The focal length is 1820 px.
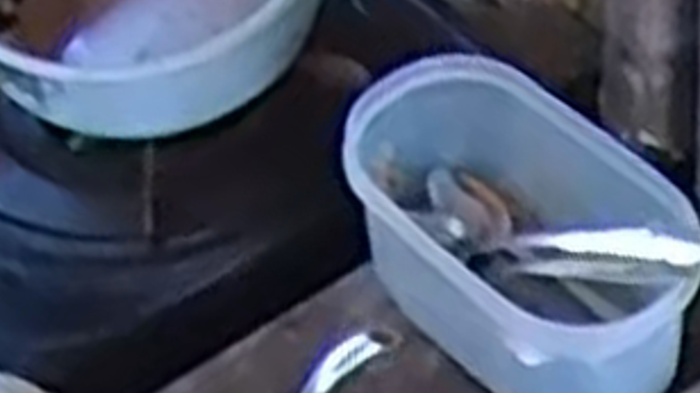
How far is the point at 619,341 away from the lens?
0.723 meters

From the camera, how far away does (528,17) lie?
1039mm

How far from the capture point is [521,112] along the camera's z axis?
0.789 meters

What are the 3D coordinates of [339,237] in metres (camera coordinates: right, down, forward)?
(-0.005, 0.019, 0.855)

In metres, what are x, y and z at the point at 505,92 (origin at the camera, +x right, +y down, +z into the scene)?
(0.067, -0.045, 0.788)

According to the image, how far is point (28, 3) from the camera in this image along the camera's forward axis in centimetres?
96.7

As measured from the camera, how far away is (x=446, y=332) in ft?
2.598

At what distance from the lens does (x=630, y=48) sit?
0.813 metres

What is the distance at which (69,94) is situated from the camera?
0.863 m

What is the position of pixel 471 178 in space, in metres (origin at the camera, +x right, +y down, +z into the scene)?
(0.055, -0.008, 0.831)

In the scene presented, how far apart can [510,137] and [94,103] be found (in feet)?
0.662

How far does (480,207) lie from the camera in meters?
0.834

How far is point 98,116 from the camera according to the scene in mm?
869

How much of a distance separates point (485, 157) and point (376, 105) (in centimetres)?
5.7
